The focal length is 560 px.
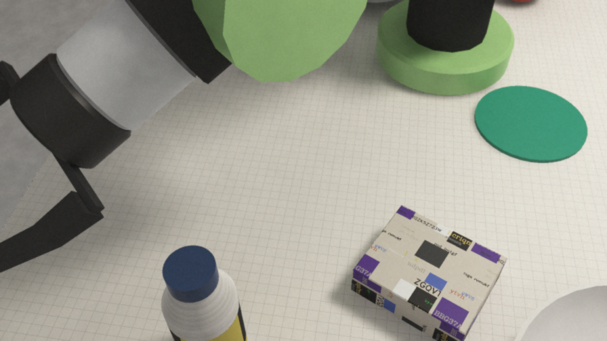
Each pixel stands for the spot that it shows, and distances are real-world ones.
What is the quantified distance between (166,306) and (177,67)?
142mm

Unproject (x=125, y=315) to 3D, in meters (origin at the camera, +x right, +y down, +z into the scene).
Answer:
(-0.133, 0.109, 0.422)

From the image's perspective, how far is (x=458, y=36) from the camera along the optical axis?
55.6cm

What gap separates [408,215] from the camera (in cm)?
44.1

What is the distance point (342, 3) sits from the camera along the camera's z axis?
0.346m

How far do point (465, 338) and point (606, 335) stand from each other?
3.69 inches

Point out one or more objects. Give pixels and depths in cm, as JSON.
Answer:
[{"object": "coaster", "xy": [530, 124], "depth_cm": 54.2}, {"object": "bottle", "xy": [200, 298], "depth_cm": 31.6}, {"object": "box", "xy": [427, 275], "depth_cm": 40.5}]

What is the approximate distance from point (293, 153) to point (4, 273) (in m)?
0.261

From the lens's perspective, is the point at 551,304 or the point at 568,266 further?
the point at 568,266

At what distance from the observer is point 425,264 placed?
0.411 meters

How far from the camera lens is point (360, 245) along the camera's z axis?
459mm

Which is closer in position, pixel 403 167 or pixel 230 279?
pixel 230 279

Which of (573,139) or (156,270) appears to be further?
(573,139)

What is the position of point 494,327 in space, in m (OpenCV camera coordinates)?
(0.138, 0.114, 0.409)

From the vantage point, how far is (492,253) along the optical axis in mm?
416

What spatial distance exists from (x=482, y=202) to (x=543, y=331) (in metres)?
0.136

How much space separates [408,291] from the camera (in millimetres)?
397

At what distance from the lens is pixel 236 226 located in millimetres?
474
